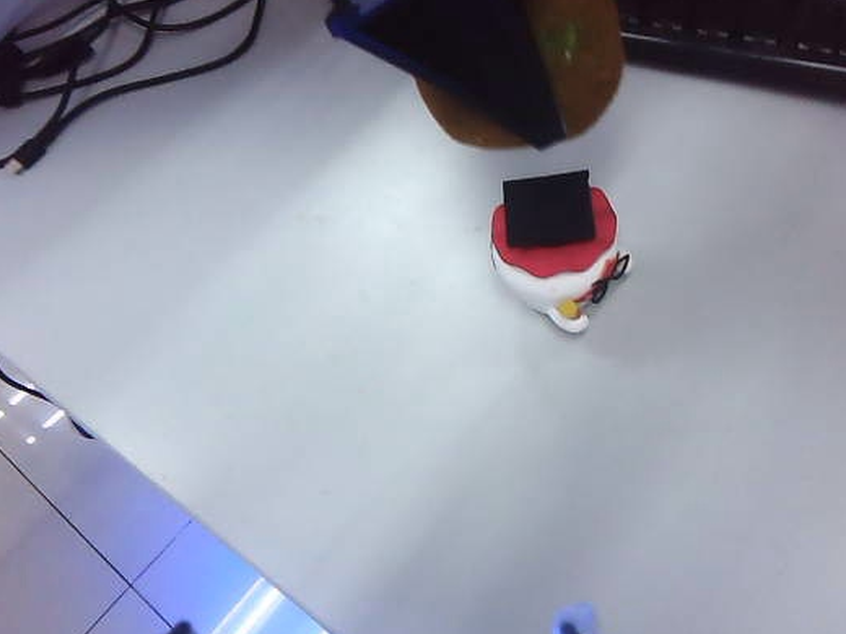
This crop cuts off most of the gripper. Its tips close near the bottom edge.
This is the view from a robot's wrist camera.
Input: How far am I from the kiwi at x=586, y=49, measured at the fingertips?
Output: roughly 0.200 meters
Input: what sideways move puts the gripper in line with the doll at x=553, y=254?
Output: 0.048 meters right or so.
Input: Given the gripper's current pointing direction, how far ahead of the fingertips is the doll at x=553, y=254?
Output: It's 0.209 meters.
